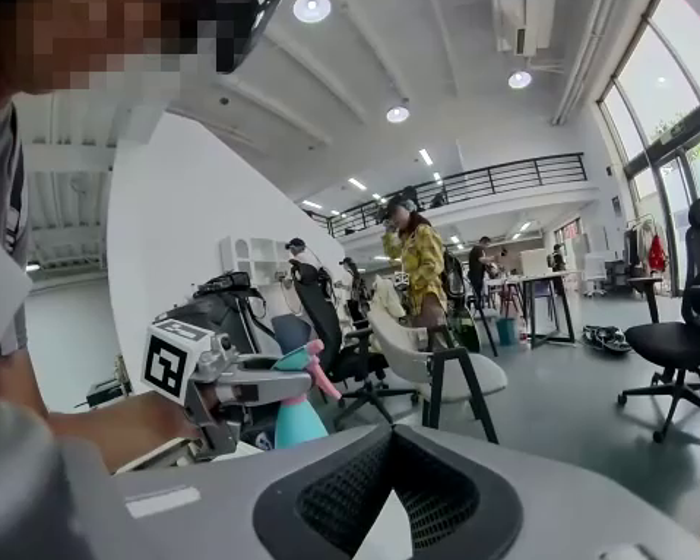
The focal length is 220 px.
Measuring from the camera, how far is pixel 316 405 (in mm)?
1753

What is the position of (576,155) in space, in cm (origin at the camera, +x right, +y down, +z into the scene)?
(560.3, -360.2, 364.9)

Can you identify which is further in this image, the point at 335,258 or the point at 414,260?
the point at 335,258

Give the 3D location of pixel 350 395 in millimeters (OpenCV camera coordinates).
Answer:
(-23, 874, 1552)

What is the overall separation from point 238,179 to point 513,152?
6.45 meters

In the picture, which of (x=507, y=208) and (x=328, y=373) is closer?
(x=328, y=373)

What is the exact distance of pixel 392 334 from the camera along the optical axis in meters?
0.93

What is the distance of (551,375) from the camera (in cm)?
116.9

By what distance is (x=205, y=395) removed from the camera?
0.21 meters

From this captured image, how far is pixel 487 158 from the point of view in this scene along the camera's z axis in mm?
5141

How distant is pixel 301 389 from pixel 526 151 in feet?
23.95

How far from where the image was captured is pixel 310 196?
828.6cm

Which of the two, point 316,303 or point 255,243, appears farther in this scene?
point 255,243

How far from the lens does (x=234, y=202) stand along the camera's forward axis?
10.143 ft

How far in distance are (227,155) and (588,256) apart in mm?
7523

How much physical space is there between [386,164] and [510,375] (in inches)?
296.80

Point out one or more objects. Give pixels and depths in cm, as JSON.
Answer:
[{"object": "bottle", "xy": [298, 410], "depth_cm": 22.7}]

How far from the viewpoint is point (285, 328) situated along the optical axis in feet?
7.04
